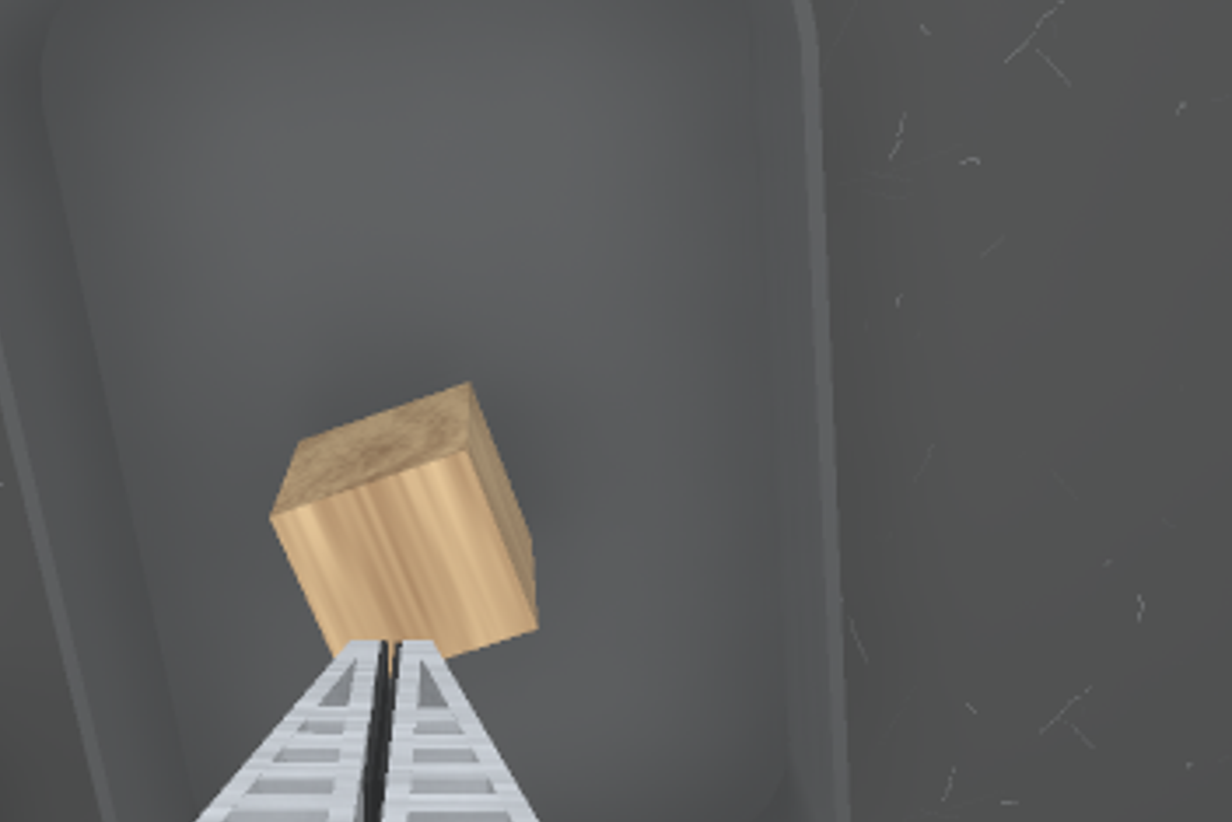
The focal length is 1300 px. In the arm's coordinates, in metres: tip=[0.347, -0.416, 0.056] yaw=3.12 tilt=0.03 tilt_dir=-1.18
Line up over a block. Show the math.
Block: pixel (407, 529)
Where the gripper would land: (419, 470)
Offset right in the picture ≈ -0.003 m
Offset up in the picture ≈ -0.012 m
Picture right, in the arm's axes = (cos(yaw), sin(yaw)) = (cos(3.12), sin(3.12)) = (-1.000, 0.022)
Picture up, in the arm's axes = (-sin(yaw), cos(yaw)) = (-0.022, -1.000)
Move = offset right × picture right + offset up × picture up = -0.003 × (-1.000, 0.022) + (-0.012) × (-0.022, -1.000) = (0.003, 0.012) m
Target = tip + move = (0.347, -0.416) + (0.003, 0.012) = (0.350, -0.404) m
Distance to move = √(0.003² + 0.012²) = 0.012 m
Lined up before the move (within 0.02 m)? 0.012 < 0.02, so yes
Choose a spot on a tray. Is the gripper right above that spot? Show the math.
Tray: pixel (404, 243)
Where the gripper would land: (419, 470)
Offset right in the picture ≈ -0.005 m
Offset up in the picture ≈ 0.034 m
Picture right, in the arm's axes = (cos(yaw), sin(yaw)) = (cos(3.12), sin(3.12)) = (-1.000, 0.022)
Picture up, in the arm's axes = (-sin(yaw), cos(yaw)) = (-0.022, -1.000)
Move = offset right × picture right + offset up × picture up = -0.005 × (-1.000, 0.022) + 0.034 × (-0.022, -1.000) = (0.004, -0.034) m
Target = tip + move = (0.347, -0.416) + (0.004, -0.034) = (0.351, -0.450) m
Distance to move = √(0.004² + (-0.034)²) = 0.034 m
Lined up (within 0.02 m)? 0.034 ≥ 0.02, so no
